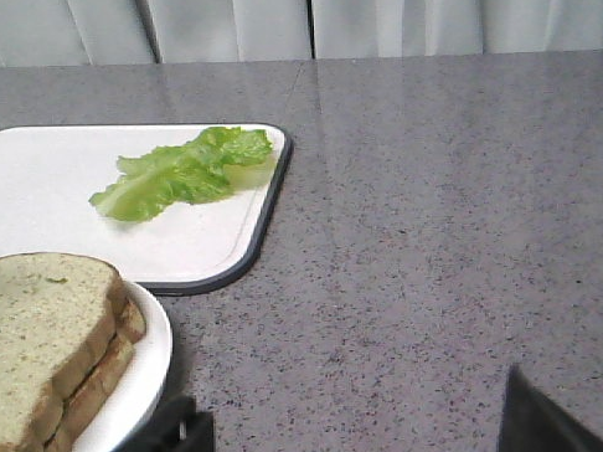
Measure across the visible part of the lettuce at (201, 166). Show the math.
Actual size ≈ 15.3 cm
Edge pixels: (90, 204), (271, 144)
Apparent size = √((271 − 90)² + (204 − 144)²) = 191 px
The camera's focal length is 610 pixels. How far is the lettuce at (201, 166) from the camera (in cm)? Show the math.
Distance from the camera = focal length × actual size / apparent size = 610 × 15.3 / 191 = 48.9 cm
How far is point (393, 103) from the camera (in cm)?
62.8
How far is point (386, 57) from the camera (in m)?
0.731
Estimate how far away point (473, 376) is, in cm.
34.1
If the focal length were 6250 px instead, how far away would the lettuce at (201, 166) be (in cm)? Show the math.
Distance from the camera = focal length × actual size / apparent size = 6250 × 15.3 / 191 = 500.7 cm
